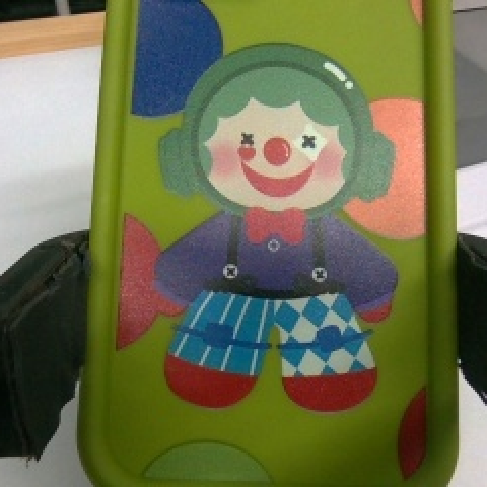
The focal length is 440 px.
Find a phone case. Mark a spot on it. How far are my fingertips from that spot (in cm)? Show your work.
Where the fingertips would meet: pixel (262, 273), depth ≈ 11.4 cm
Phone case: pixel (268, 378), depth ≈ 8.7 cm
Ahead = object depth − fingertip depth = 8.7 − 11.4 = -2.7 cm
Right of the fingertips ≈ -0.1 cm
Down from the fingertips ≈ 1.9 cm
Distance = √(ahead² + right² + down²) = √((-2.7)² + (-0.1)² + 1.9²) = 3.3 cm
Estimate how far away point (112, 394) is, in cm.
8.5
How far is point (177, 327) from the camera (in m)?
0.085
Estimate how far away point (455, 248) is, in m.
0.085
